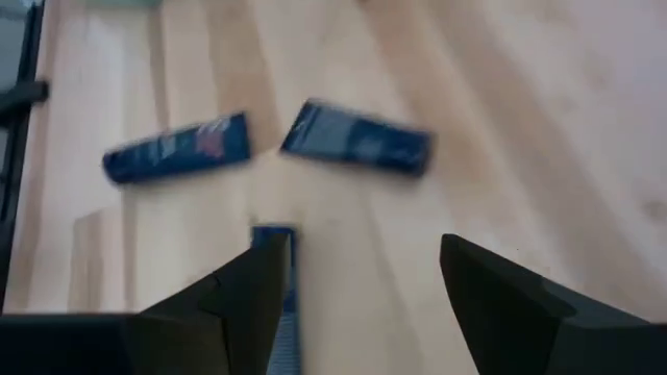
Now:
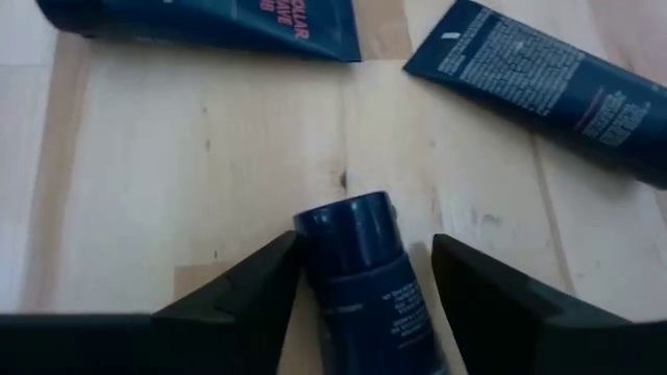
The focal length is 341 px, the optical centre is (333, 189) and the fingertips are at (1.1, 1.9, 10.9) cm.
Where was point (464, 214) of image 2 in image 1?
[317, 223]
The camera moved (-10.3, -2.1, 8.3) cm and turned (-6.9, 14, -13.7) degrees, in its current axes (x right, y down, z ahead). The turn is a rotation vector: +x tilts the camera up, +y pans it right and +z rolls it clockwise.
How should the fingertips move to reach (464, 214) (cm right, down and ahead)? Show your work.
In image 1: (317, 223)
Lens distortion: small
Without the rotation = (317, 223) rotated by (6.9, -14, 13.7) degrees = (229, 167)
Parallax in x = 229 - 464 = -235 px
Pixels from centre = 229 - 333 = -104 px
Depth = (focal length * move right - pixels from centre * move ahead) / parallax = (341 * (-10.3) - (-104) * 8.3) / (-235) = (-3512.3 - (-863.2)) / (-235) = -2649.1 / (-235) = 11.3 cm
Right of the camera = (x - centre x) * depth / focal length = (464 - 333) * 11.3 / 341 = 4.3 cm
Down from the camera = (y - centre y) * depth / focal length = (214 - 189) * 11.3 / 341 = 0.8 cm
From the fingertips = (right, down, depth) - fingertips = (4.3, 0.8, 11.3) - (1.1, 1.9, 10.9) = (3.2, -1.1, 0.4) cm
Is that point where the fingertips would close? maybe
